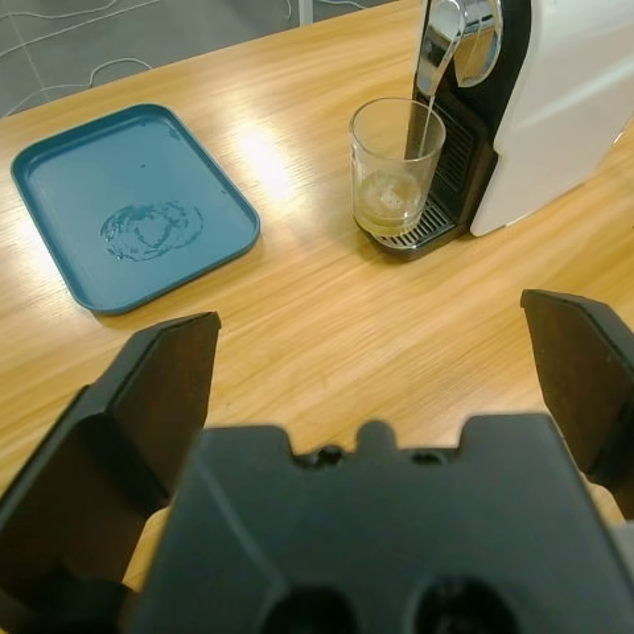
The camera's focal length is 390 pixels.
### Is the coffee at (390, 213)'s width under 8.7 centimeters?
Yes.

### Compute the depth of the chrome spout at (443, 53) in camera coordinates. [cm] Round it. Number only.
25

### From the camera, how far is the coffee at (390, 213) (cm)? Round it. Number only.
33

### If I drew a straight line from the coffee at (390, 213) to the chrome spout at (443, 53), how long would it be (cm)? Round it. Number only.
12

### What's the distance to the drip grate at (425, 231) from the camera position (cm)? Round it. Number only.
36

